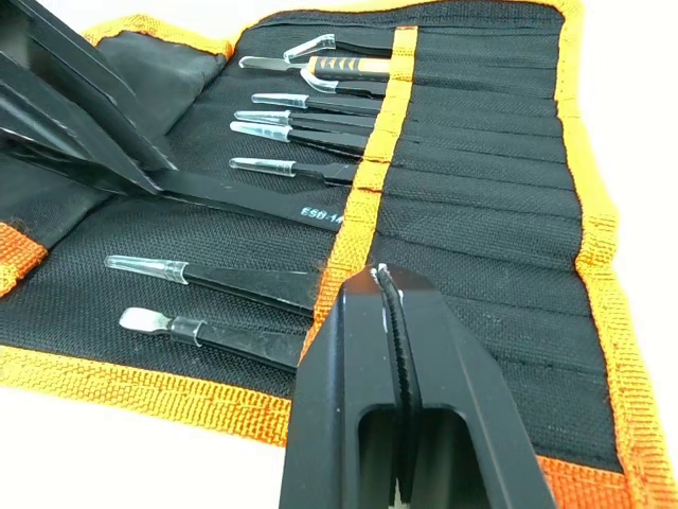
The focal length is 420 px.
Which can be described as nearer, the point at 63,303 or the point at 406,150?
the point at 63,303

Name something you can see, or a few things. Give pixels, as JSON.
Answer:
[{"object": "orange band", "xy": [364, 191]}]

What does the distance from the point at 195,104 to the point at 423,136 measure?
0.333 ft

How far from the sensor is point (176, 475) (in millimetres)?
89

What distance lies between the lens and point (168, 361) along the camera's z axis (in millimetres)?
105

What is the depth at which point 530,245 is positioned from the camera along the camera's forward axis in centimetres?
11.7

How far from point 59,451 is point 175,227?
66 millimetres

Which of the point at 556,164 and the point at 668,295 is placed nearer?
the point at 668,295

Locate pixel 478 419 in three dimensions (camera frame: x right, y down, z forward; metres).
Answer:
(0.019, 0.023, 0.057)

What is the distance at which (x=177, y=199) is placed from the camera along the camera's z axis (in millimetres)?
140

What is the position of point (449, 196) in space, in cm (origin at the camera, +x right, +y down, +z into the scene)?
(3.5, -1.8, 13.0)

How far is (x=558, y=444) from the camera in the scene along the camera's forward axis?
3.34 inches

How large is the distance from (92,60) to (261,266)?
3.37 inches

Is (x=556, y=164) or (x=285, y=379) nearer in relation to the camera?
(x=285, y=379)

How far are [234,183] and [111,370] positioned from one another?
6.9 cm

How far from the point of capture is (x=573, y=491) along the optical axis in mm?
79

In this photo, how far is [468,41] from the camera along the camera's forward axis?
0.190 meters

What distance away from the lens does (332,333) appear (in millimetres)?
71
